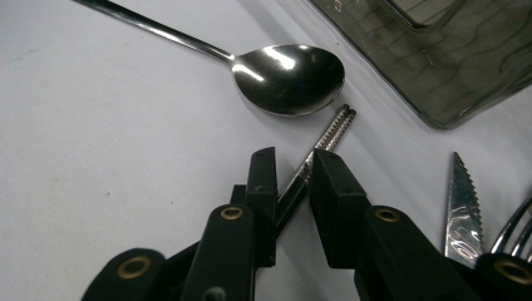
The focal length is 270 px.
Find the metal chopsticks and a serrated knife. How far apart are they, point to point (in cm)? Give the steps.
Metal chopsticks: at (326, 142), depth ≈ 11.8 cm
Serrated knife: at (462, 207), depth ≈ 11.1 cm
Gap in the image plane ≈ 6.0 cm
Depth gap = 11.8 - 11.1 = 0.7 cm
Distance = √(gap in the image plane² + depth gap²) = √(6.0² + 0.7²) = 6.0 cm
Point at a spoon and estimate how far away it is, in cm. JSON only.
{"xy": [289, 78], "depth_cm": 9.3}
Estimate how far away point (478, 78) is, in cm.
9.3
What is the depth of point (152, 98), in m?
0.123
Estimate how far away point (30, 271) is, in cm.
9.8
